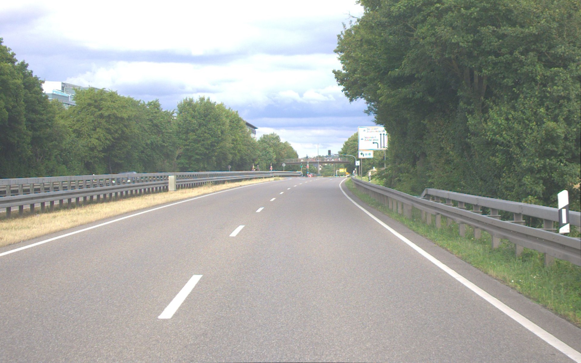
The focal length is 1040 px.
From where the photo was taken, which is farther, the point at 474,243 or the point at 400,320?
the point at 474,243

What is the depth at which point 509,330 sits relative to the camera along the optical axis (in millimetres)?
9655

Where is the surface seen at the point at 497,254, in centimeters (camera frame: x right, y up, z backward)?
(355, -130, -1761)

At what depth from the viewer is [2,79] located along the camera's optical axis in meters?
62.5

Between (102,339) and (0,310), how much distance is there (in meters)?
2.17

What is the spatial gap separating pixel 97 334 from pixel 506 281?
638 centimetres

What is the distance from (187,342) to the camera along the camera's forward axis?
880 cm

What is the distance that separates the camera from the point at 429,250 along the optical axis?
1851cm

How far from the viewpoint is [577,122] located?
24.1 meters

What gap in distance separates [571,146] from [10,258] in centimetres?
1324

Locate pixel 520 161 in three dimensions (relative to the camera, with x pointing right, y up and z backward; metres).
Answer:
(5.92, 0.42, -26.44)

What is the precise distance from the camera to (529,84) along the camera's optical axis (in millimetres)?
26757

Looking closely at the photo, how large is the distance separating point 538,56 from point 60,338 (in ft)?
60.7

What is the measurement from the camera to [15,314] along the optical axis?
10.3 meters

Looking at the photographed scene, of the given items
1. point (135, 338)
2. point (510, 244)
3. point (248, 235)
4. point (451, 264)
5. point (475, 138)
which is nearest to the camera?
point (135, 338)

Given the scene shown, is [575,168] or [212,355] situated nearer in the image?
[212,355]

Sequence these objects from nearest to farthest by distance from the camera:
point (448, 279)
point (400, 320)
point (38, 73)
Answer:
point (400, 320) → point (448, 279) → point (38, 73)

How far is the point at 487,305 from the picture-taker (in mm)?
11169

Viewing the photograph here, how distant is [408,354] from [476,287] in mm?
4651

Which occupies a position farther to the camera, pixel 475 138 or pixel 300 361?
pixel 475 138

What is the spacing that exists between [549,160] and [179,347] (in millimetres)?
16703

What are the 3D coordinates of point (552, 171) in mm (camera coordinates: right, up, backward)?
(6142, 151, -24105)

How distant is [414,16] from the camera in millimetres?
32914
